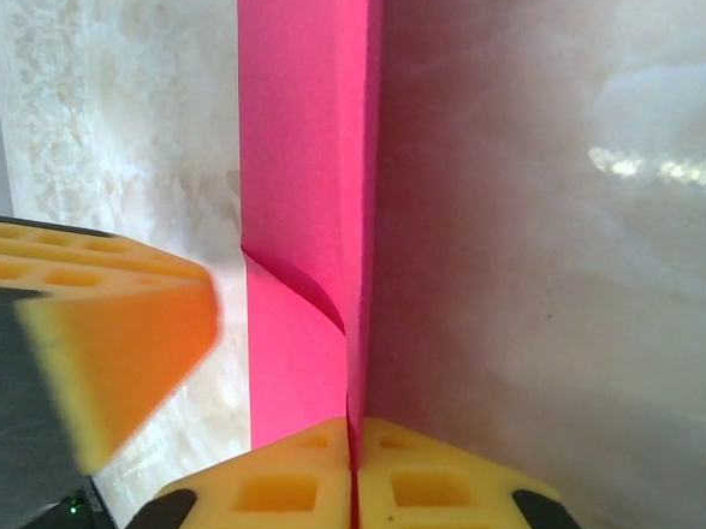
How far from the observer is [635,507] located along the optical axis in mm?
69

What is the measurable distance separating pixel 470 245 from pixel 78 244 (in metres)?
0.092

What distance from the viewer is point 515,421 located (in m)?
0.082

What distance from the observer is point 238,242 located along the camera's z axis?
5.72 inches

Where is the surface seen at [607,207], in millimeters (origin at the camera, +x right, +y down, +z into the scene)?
(36, -8, 65)

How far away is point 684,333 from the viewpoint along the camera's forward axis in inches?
2.40

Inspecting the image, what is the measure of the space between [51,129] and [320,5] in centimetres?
28.8

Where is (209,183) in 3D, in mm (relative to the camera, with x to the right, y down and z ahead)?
(-46, -26, 153)

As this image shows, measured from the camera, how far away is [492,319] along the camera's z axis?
82 millimetres

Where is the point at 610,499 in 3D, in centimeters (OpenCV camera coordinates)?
(3.9, 3.6, 7.2)

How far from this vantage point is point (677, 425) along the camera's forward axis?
0.063 meters

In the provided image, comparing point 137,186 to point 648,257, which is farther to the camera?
point 137,186

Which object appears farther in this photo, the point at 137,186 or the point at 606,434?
the point at 137,186

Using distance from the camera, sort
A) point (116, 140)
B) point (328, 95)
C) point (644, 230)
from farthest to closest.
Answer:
point (116, 140) > point (328, 95) > point (644, 230)

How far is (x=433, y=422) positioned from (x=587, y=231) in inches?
1.95

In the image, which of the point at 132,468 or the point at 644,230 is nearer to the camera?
the point at 644,230

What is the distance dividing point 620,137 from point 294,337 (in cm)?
9.1

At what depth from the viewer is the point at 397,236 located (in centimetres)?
9.5

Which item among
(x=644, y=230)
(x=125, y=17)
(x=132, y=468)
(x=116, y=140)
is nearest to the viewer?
(x=644, y=230)

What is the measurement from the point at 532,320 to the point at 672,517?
0.107 feet

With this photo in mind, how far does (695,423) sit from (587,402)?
14mm

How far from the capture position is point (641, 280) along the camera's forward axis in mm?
64

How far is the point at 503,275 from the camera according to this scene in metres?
0.079
